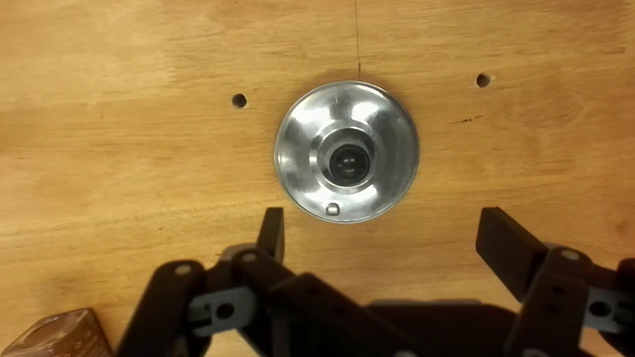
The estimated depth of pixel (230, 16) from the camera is 22.6 centimetres.
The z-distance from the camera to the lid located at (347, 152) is 22.2 centimetres.
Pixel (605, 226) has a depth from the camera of 26.4 centimetres.
